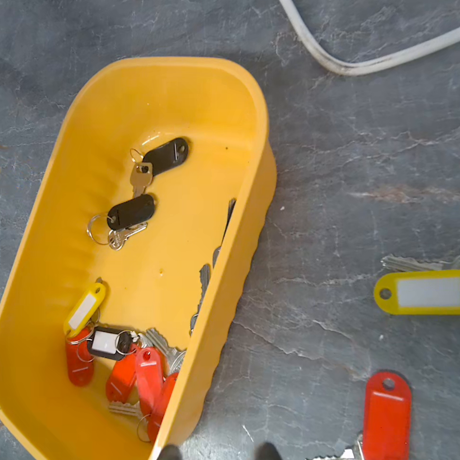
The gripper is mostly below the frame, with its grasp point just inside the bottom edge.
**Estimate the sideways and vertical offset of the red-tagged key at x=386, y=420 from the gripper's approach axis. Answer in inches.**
It's 3.5 in to the right and 2.2 in down.

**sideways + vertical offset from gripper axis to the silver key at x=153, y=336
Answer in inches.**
To center the silver key at x=153, y=336 on the tool axis, the gripper moves 2.0 in to the left and 2.4 in down.

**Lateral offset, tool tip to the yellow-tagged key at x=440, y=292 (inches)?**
Roughly 4.6 in to the right.

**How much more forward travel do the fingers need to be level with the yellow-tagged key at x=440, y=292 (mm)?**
About 85 mm, forward only.

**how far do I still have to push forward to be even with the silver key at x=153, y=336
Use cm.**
About 13.2 cm.

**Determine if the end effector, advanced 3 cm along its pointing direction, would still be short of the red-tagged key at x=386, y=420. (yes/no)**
yes

